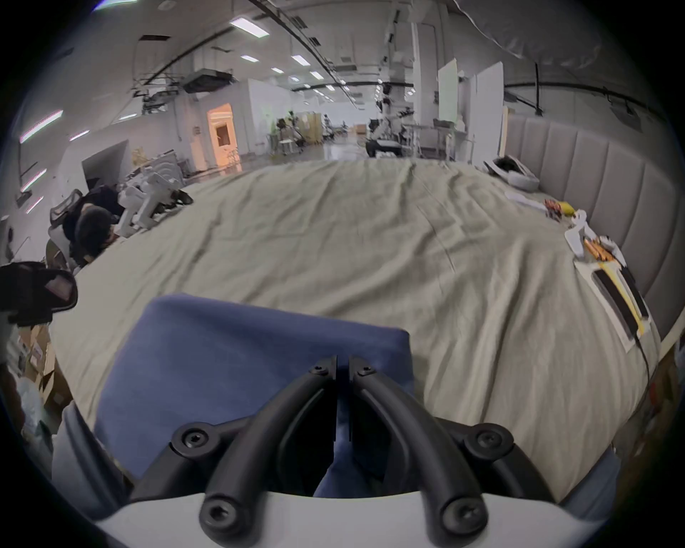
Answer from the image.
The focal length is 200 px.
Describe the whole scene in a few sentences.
A black gripper reaches over a bed covered with a wrinkled beige sheet, with a folded blue cloth at the near edge. Several small items lie along the right side beside a padded grey headboard. Beyond the bed is a large white room with ceiling lights, equipment and an orange-lit doorway.

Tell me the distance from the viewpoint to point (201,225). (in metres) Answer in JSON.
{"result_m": 0.38}

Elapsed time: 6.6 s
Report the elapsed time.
The elapsed time is 6.6 s.

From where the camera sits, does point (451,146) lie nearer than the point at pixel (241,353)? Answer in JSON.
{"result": false}

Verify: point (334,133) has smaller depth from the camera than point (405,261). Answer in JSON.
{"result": false}

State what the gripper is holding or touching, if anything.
The gripper appears to be holding part of the blue cloth.

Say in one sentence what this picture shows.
A wide-angle view from a black two-fingered gripper shows a bed with a pale sheet and a folded blue cloth, in a large bright indoor space.

